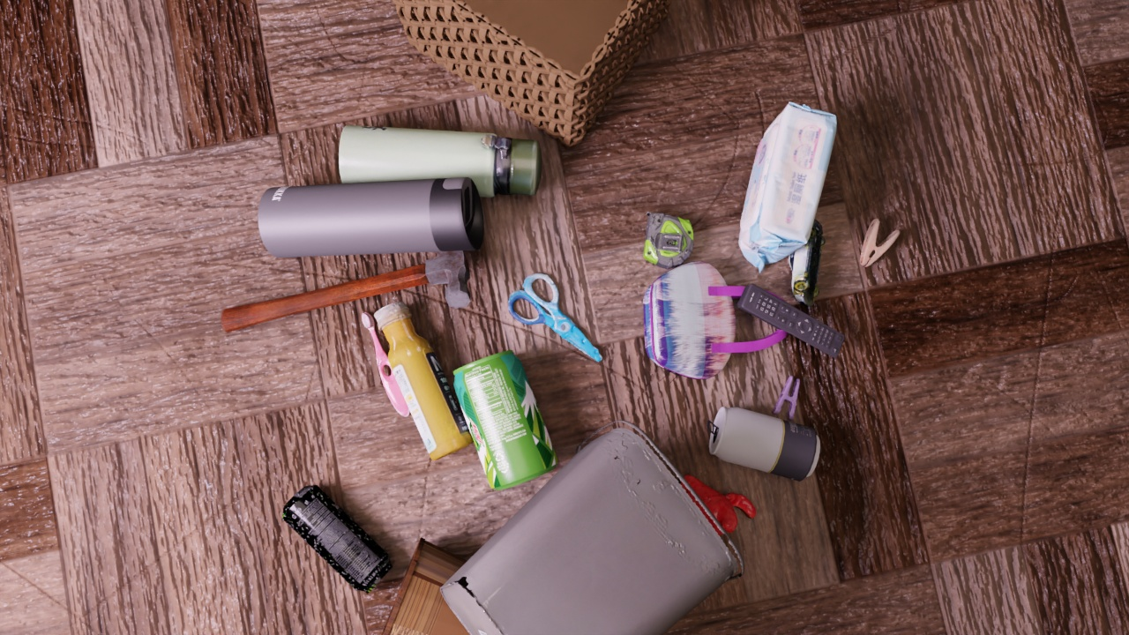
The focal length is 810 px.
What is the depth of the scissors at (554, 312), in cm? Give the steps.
Opposite edges: (538, 273), (596, 362)
Actual span across the line of sight ≈ 12.8 cm
Span in pixels = √((596 − 538)² + (362 − 273)²) = 106 px
Depth = focal length × actual span ÷ span in pixels = 810 × 12.8 ÷ 106 = 97.8 cm
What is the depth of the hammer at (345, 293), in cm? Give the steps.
Opposite edges: (223, 310), (466, 285)
Actual span across the line of sight ≈ 28.6 cm
Span in pixels = √((466 − 223)² + (310 − 285)²) = 244 px
Depth = focal length × actual span ÷ span in pixels = 810 × 28.6 ÷ 244 = 94.9 cm
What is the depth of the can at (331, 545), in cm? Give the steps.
Opposite edges: (293, 496), (380, 579)
Actual span across the line of sight ≈ 13.8 cm
Span in pixels = √((380 − 293)² + (579 − 496)²) = 120 px
Depth = focal length × actual span ÷ span in pixels = 810 × 13.8 ÷ 120 = 93.2 cm
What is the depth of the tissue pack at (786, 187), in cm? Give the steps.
Opposite edges: (802, 104), (760, 272)
Actual span across the line of sight ≈ 20.1 cm
Span in pixels = √((802 − 760)² + (272 − 104)²) = 173 px
Depth = focal length × actual span ÷ span in pixels = 810 × 20.1 ÷ 173 = 94.1 cm
